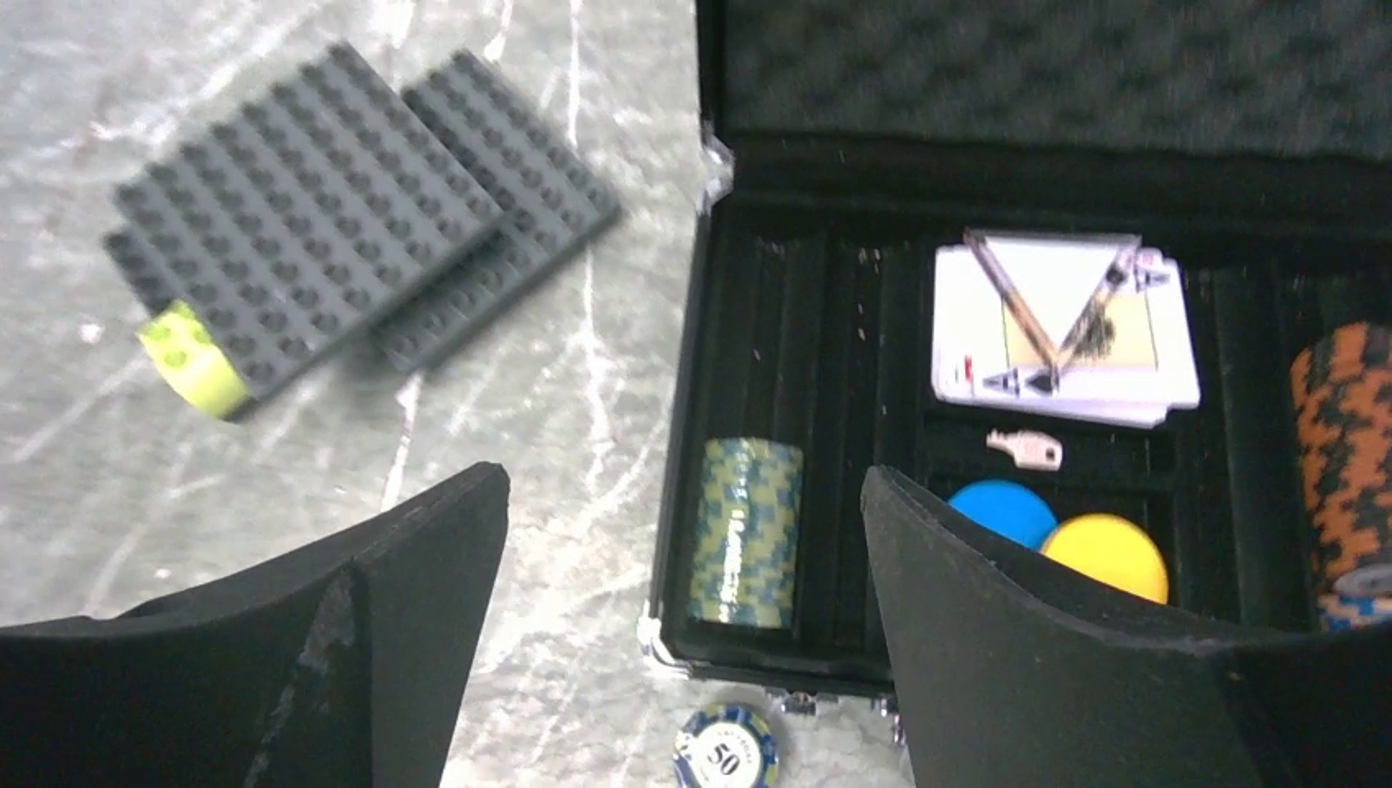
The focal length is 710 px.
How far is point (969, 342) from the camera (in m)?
0.295
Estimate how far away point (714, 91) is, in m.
0.293
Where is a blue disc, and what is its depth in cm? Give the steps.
Position in the image: (998, 501)
Endpoints: (968, 486), (1049, 532)
Size in the image = sqrt((1049 - 968)**2 + (532 - 486)**2) = 93 px
Physical size ~ 3.6 cm
Depth = focal length * physical size / size in the image = 710 * 3.6 / 93 = 27.5 cm
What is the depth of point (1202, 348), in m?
0.305
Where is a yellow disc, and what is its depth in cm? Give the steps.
Position in the image: (1098, 545)
Endpoints: (1061, 527), (1166, 574)
Size in the image = sqrt((1166 - 1061)**2 + (574 - 527)**2) = 115 px
Physical size ~ 4.3 cm
Depth = focal length * physical size / size in the image = 710 * 4.3 / 115 = 26.5 cm
